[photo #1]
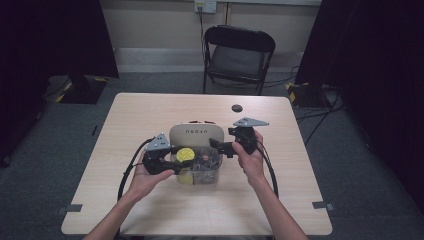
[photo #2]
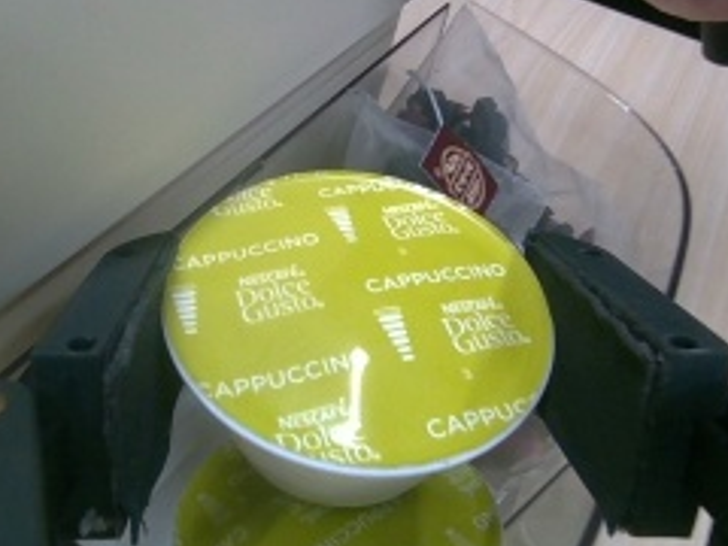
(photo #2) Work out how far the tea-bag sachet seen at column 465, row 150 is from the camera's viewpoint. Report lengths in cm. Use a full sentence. Looking through the camera, the tea-bag sachet seen at column 465, row 150 is about 15.5 cm away.
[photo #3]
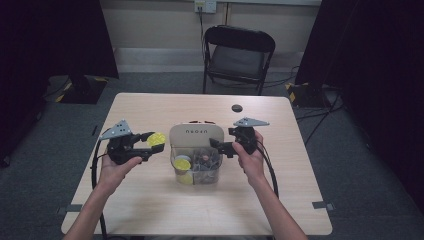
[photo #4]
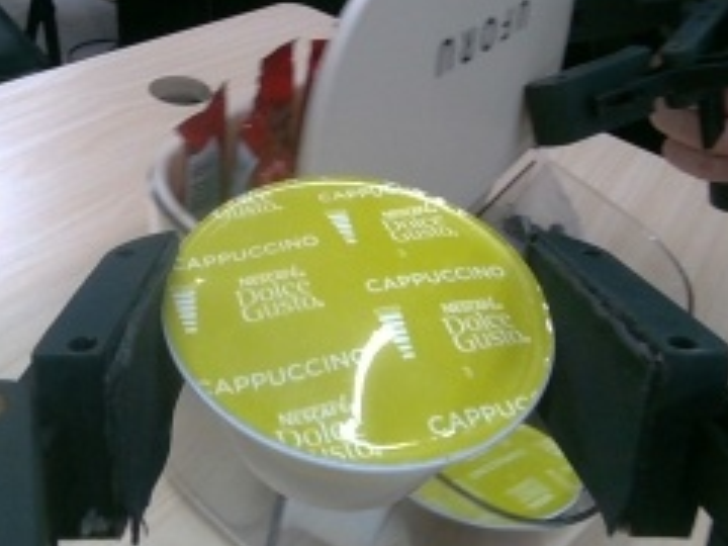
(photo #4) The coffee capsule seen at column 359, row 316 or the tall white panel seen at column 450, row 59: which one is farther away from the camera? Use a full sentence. Of the coffee capsule seen at column 359, row 316 and the tall white panel seen at column 450, row 59, the more distant from the viewpoint is the tall white panel.
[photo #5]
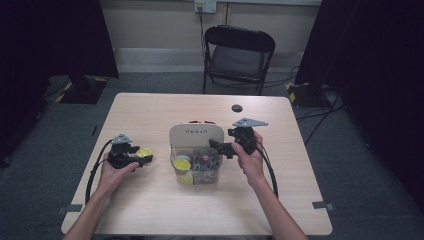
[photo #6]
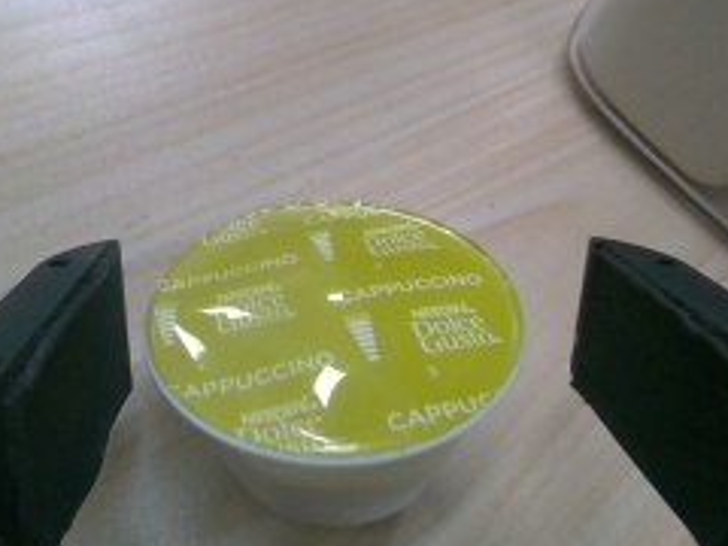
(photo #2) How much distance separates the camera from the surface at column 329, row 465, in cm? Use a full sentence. From where the picture was taken, the surface at column 329, row 465 is about 7.3 cm away.
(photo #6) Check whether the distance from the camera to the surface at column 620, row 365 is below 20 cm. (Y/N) Y.
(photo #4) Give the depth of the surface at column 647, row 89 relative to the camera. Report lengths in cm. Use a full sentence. Along the camera's viewing axis, the surface at column 647, row 89 is 22.1 cm out.
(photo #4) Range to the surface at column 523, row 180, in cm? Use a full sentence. From the lens, the surface at column 523, row 180 is about 27.8 cm away.
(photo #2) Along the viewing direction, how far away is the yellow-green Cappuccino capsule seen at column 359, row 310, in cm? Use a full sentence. The distance from the camera to the yellow-green Cappuccino capsule seen at column 359, row 310 is 8.6 cm.
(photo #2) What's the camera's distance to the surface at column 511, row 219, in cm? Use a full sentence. The z-distance from the camera to the surface at column 511, row 219 is 16.4 cm.
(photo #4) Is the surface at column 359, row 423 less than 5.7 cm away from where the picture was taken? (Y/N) N.
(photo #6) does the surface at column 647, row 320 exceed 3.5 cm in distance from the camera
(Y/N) Y.
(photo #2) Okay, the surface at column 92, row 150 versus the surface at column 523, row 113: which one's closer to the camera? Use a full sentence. The nearer to the camera, of the surface at column 92, row 150 and the surface at column 523, row 113, is the surface at column 92, row 150.
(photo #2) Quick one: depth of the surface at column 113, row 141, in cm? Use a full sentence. The surface at column 113, row 141 has a depth from the camera of 8.9 cm.
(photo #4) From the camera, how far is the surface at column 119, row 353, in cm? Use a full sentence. In camera coordinates, the surface at column 119, row 353 has a depth of 6.9 cm.
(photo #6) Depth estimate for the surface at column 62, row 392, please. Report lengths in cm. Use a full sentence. The distance between the lens and the surface at column 62, row 392 is 6.9 cm.
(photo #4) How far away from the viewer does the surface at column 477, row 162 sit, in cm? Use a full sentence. The range from the camera to the surface at column 477, row 162 is 21.2 cm.
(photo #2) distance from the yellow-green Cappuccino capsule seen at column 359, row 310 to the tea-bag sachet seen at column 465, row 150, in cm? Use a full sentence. The actual distance between the yellow-green Cappuccino capsule seen at column 359, row 310 and the tea-bag sachet seen at column 465, row 150 is close to 8.0 cm.
